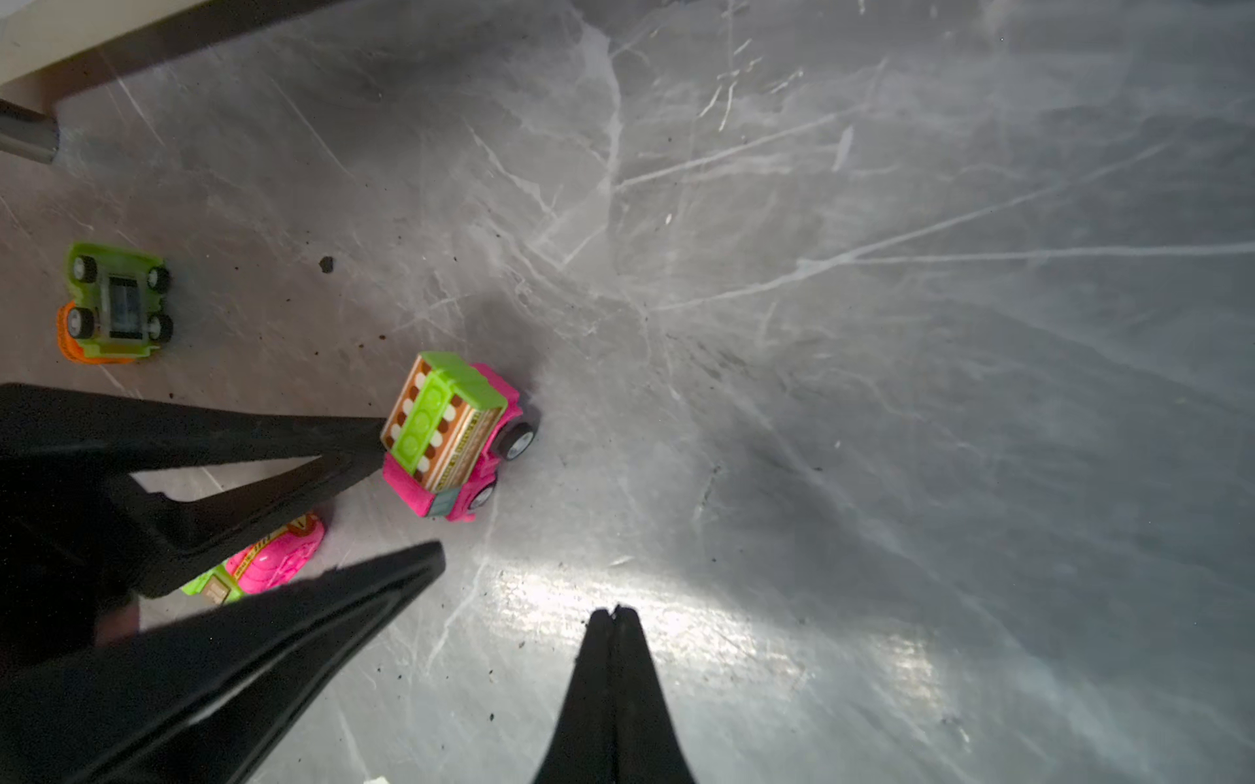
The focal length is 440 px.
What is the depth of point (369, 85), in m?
0.174
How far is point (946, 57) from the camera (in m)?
0.111
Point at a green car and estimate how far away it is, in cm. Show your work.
Position in the image: (119, 325)
Edges: (116, 359), (122, 249)
Apparent span = √((122 − 116)² + (359 − 249)²) = 110 px
Real span ≈ 4.8 cm
Distance from the camera = focal length × real span / apparent span = 440 × 4.8 / 110 = 19.2 cm
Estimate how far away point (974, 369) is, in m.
0.109
